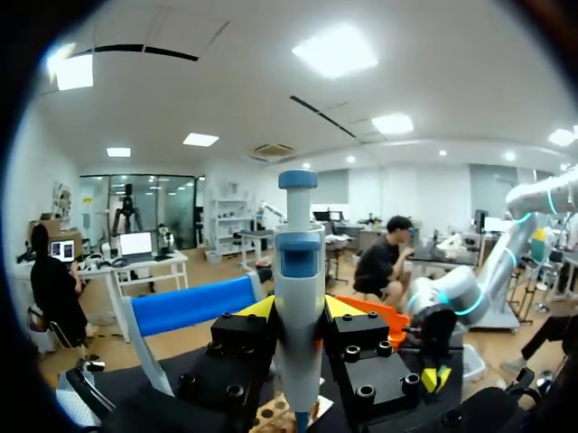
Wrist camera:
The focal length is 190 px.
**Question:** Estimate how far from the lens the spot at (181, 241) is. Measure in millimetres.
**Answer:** Roughly 5112 mm

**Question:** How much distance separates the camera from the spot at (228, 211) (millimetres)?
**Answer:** Roughly 4764 mm

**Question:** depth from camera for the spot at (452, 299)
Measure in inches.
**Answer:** Roughly 13.5 in

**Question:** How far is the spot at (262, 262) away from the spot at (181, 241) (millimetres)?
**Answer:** Roughly 3575 mm

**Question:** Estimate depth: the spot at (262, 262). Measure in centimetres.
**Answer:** Roughly 312.6 cm

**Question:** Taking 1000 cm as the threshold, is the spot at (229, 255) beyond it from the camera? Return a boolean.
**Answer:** False

